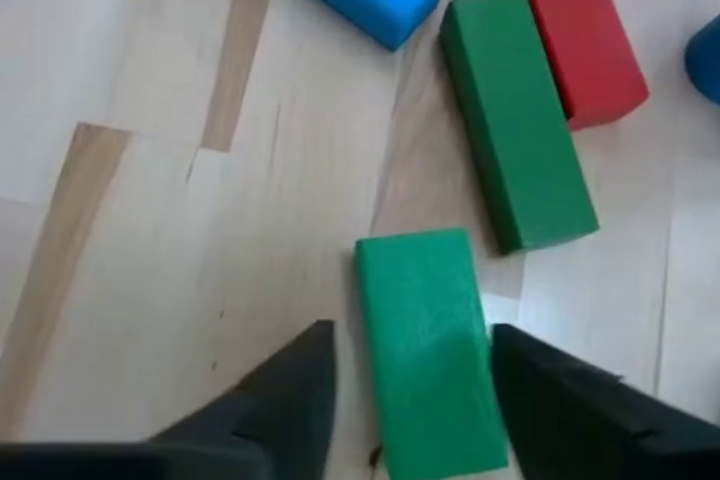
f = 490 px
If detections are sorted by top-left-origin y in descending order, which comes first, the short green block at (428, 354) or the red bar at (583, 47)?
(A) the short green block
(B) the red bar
A
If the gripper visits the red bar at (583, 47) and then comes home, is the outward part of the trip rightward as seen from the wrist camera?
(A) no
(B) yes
B
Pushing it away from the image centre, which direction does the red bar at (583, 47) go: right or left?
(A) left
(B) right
B
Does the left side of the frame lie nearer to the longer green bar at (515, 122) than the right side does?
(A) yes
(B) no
B
